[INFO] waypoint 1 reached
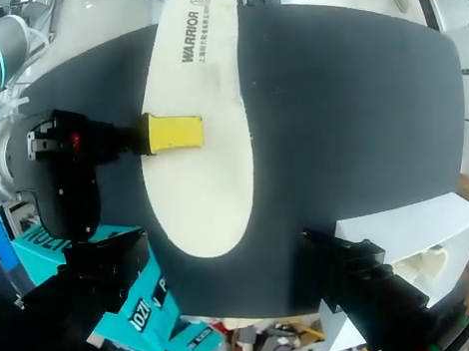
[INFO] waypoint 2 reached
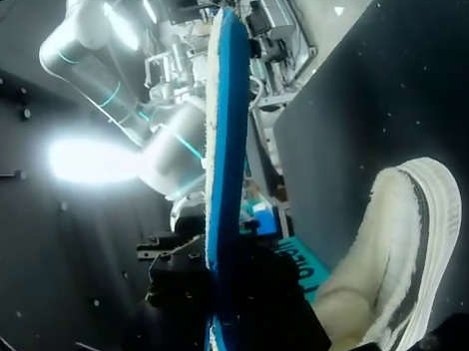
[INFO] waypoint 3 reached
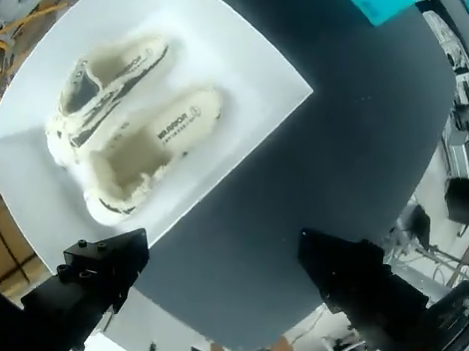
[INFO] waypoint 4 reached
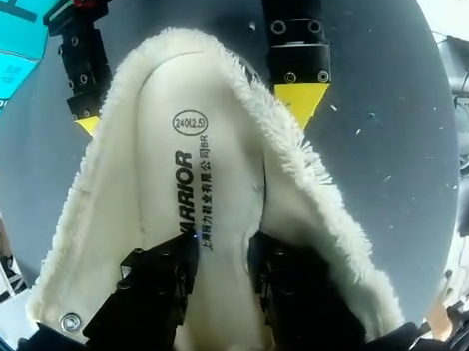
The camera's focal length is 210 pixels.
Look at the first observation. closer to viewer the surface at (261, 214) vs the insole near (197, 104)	insole near (197, 104)
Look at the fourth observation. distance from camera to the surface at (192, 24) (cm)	10.5
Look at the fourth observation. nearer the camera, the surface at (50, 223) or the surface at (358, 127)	surface at (358, 127)
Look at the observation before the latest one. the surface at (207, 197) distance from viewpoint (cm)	33.0
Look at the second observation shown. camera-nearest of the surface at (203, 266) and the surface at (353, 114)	surface at (203, 266)
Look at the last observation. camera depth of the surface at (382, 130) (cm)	9.8
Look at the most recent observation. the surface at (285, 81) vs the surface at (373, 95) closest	surface at (285, 81)
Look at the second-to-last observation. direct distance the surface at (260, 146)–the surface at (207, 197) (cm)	11.8
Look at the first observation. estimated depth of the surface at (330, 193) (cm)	34.0
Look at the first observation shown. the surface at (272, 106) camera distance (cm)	31.9
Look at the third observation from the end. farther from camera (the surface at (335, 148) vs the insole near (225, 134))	surface at (335, 148)
